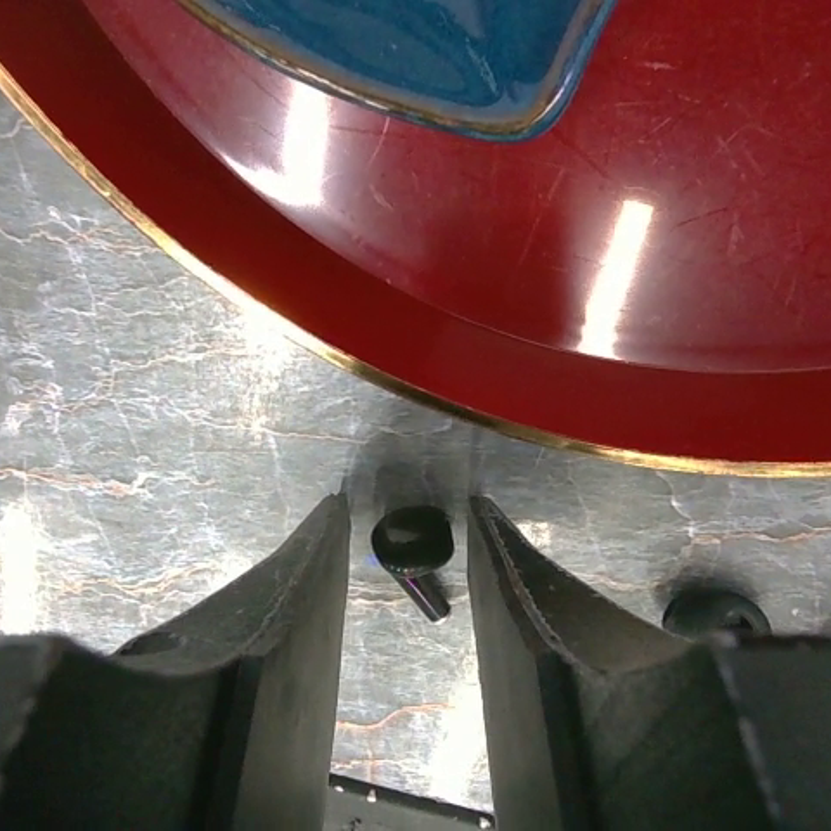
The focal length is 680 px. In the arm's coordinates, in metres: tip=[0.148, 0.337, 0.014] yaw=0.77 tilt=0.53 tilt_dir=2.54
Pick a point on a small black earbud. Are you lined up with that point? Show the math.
Small black earbud: pixel (414, 546)
Going straight down, the gripper lands at: (408, 511)
Gap right in the picture ≈ 0.002 m
Gap up in the picture ≈ -0.006 m
Picture right, in the arm's axes = (cos(yaw), sin(yaw)) = (cos(0.77), sin(0.77)) = (0.718, 0.696)
Picture up, in the arm's axes = (-sin(yaw), cos(yaw)) = (-0.696, 0.718)
Move = gap right · picture right + gap up · picture up = 0.002 · (0.718, 0.696) + (-0.006) · (-0.696, 0.718) = (0.006, -0.003) m
Goal = tip + move = (0.148, 0.337) + (0.006, -0.003) = (0.154, 0.334) m
Distance to move = √(0.006² + (-0.003)²) = 0.007 m
Lined up (within 0.02 m)? 0.007 < 0.02, so yes
